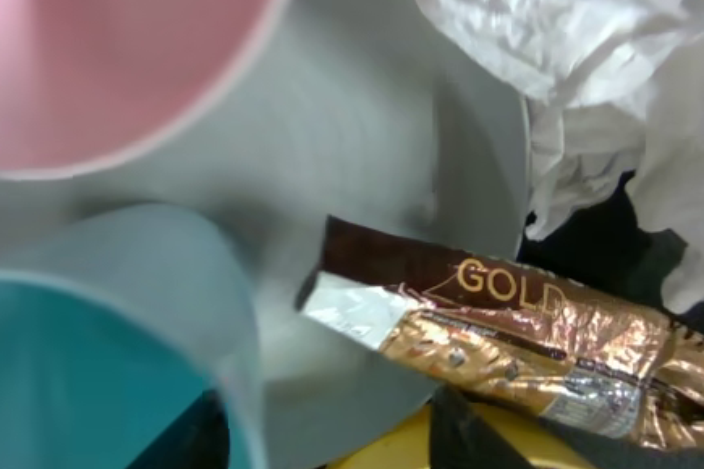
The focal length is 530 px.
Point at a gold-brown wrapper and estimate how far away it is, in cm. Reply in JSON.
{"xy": [544, 340], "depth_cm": 13.9}
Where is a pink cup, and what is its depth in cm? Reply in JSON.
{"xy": [41, 34], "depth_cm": 14.4}
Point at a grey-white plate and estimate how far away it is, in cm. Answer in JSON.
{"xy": [398, 164], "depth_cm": 15.8}
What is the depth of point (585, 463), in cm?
14.2
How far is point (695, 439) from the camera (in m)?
0.163
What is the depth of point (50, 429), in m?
0.108
